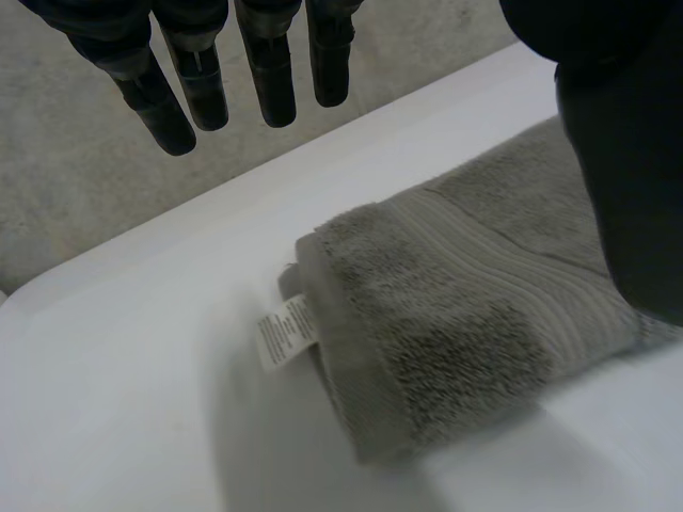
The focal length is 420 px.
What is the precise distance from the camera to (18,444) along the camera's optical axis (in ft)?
0.802

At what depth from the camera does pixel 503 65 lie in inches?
23.60

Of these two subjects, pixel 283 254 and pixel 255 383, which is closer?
pixel 255 383

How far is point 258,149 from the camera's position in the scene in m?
0.613

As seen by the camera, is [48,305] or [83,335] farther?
[48,305]

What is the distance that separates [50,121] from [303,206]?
1.167 ft

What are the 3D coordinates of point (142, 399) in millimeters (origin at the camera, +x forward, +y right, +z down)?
(237, -114, 80)

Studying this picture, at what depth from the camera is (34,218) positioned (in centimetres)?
53.5

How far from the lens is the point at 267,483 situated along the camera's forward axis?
0.162m

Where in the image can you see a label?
(286,334)

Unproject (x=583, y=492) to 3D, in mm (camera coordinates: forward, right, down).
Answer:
(121, 70, 68)

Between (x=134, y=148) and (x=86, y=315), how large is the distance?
0.271m

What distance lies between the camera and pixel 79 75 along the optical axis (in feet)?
1.644

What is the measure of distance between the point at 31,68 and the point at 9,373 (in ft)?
1.182

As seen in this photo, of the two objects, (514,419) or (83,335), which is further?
(83,335)

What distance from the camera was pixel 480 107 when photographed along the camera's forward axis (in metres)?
0.468

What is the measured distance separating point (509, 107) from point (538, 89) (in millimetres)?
49

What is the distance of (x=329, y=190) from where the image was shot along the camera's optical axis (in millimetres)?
413
